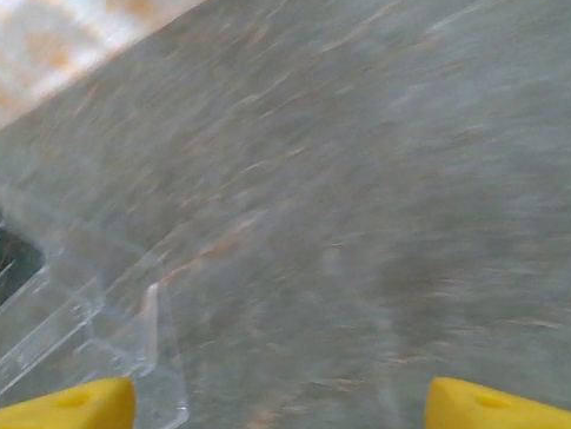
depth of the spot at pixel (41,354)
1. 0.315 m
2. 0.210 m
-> 1. 0.315 m
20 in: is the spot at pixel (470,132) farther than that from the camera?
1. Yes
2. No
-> 2. No
